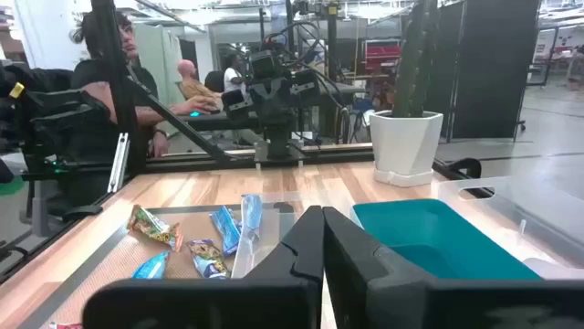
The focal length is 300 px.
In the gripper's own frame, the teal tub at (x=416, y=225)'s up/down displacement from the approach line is 163 mm down.
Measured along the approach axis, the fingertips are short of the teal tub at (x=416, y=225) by 256 mm.
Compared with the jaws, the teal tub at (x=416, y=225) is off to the right.
